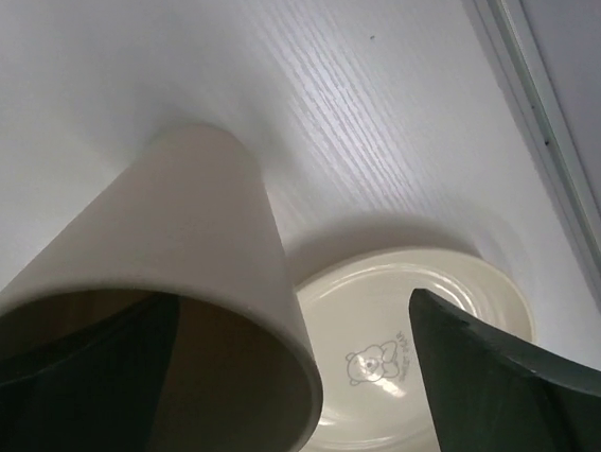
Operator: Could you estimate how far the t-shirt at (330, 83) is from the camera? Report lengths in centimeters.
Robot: This photo doesn't show any t-shirt.
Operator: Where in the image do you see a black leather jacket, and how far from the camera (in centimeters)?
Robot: This photo doesn't show any black leather jacket.
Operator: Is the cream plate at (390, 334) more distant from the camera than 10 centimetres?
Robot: Yes.
